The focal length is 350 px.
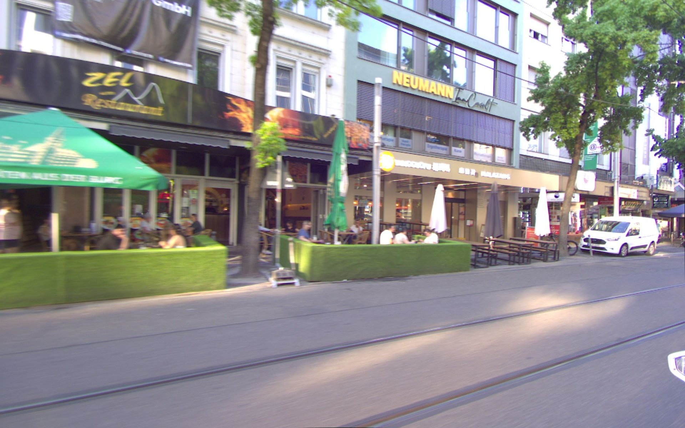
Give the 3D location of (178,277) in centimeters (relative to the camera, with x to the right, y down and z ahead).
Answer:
(-323, 114, 683)

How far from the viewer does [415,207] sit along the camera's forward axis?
683 inches

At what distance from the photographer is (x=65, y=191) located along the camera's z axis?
10270 mm

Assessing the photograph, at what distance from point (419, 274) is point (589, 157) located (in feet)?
68.4

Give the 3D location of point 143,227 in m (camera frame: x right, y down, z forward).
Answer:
(-6.04, 0.32, 10.53)

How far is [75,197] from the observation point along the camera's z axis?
10.4 m

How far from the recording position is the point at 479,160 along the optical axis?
1545 centimetres

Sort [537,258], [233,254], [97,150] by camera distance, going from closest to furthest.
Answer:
[97,150] < [233,254] < [537,258]

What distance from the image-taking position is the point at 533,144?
2222 centimetres

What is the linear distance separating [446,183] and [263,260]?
537 inches

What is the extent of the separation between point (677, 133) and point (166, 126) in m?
31.6

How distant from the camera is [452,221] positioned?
20234mm

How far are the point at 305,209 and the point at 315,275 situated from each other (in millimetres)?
8835

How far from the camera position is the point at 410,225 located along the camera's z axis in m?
17.2

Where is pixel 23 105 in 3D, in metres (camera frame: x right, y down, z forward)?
(-7.24, -2.40, 7.90)

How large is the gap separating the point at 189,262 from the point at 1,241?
4.17 m

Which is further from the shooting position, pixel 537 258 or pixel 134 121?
pixel 537 258

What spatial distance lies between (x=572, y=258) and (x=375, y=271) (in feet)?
31.8

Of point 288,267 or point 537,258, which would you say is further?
point 537,258

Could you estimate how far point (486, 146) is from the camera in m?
21.8

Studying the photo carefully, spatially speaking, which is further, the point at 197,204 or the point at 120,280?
the point at 197,204

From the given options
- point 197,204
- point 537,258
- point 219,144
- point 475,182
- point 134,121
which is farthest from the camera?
point 475,182

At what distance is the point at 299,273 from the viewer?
8.48 meters
